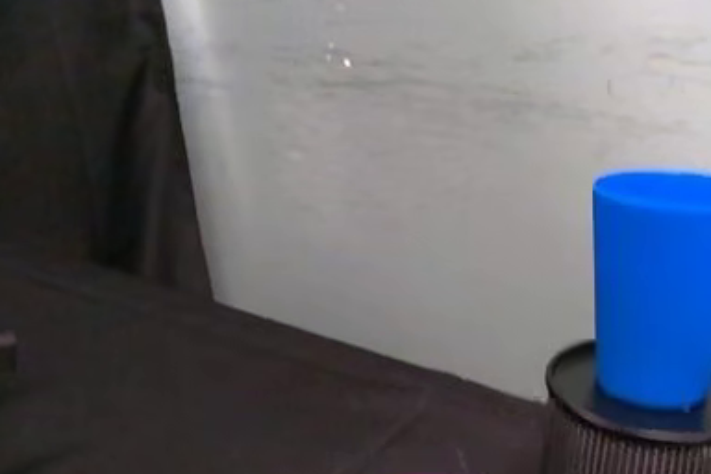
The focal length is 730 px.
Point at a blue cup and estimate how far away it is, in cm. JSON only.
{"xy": [674, 234], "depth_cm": 24.3}
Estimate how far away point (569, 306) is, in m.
0.77
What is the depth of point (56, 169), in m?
0.83
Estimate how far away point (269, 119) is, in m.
0.93
